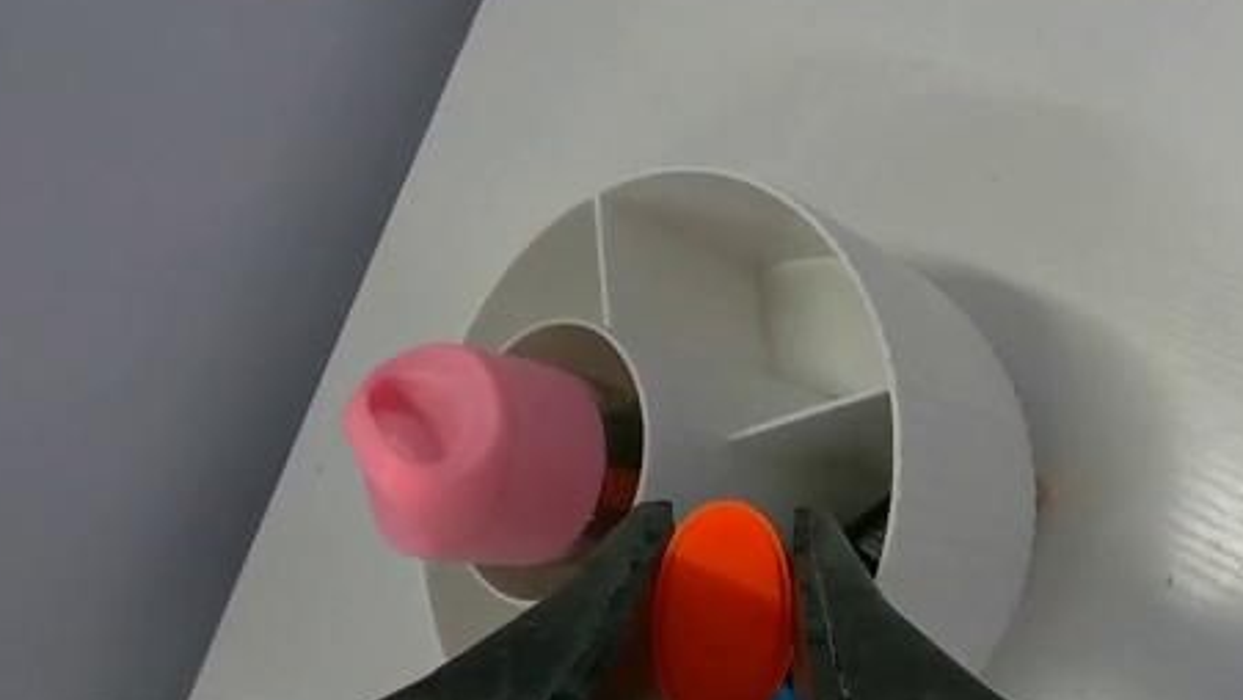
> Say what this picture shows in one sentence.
A gripper with an orange object between its fingers is over a white divided holder that has a pink-topped item in it.
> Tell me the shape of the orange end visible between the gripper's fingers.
It looks like an elongated oval.
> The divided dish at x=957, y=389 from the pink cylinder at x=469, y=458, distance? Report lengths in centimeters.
10.3
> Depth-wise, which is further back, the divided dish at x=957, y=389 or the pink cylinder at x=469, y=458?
divided dish
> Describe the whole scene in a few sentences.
A white, round container with internal dividers stands on a pale surface, with a pink-capped object in its circular compartment. At the bottom of the view, two dark gripper fingers are on either side of an orange object with a rounded end. A plain grey area fills the left side.
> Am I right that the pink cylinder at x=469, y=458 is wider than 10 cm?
No.
